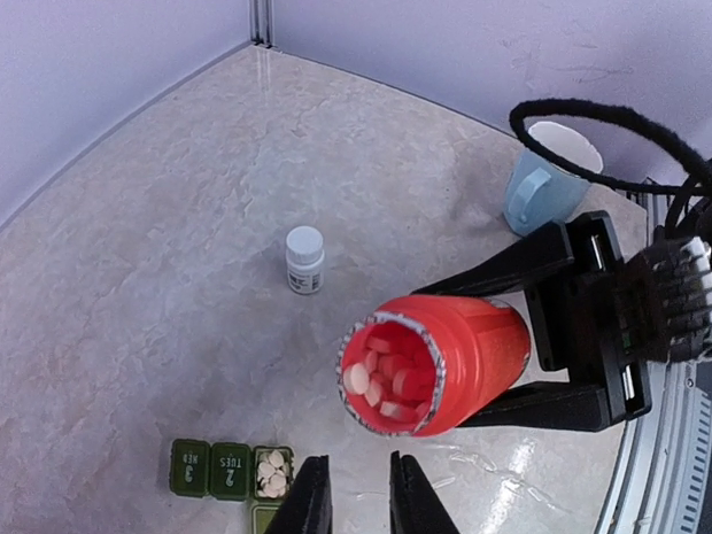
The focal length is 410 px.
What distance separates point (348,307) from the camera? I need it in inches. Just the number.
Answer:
14.1
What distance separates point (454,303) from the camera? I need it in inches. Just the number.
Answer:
5.6
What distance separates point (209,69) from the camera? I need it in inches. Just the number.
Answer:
23.0
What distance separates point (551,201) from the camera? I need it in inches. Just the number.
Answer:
14.0
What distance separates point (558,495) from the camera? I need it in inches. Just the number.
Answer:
10.6
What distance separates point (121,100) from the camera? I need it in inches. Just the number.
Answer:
19.6
